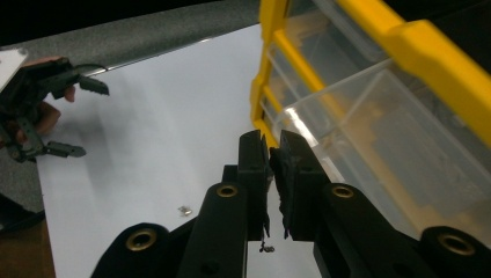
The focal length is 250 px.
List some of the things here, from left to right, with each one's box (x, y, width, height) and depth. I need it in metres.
small metal screw: [178, 206, 14, 11]; 0.390 m
yellow storage rack: [250, 0, 241, 246]; 0.192 m

